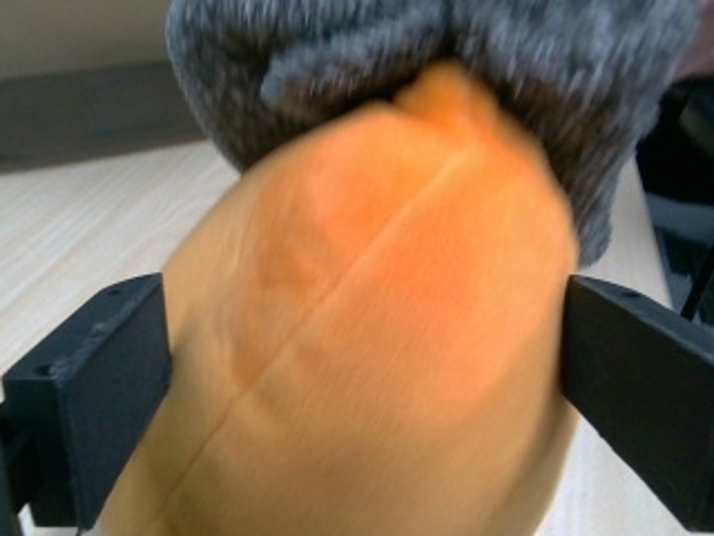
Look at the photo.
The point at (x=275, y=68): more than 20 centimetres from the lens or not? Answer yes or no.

No.

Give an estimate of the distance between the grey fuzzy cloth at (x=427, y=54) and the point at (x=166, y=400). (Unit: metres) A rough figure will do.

0.08 metres.

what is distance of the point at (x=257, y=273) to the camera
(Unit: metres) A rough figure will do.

0.09 metres.

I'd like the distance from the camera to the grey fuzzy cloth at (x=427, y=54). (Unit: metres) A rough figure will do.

0.10 metres.

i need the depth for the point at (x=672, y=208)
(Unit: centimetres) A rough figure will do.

137 centimetres.

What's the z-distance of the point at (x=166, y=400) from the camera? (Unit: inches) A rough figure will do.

4 inches.

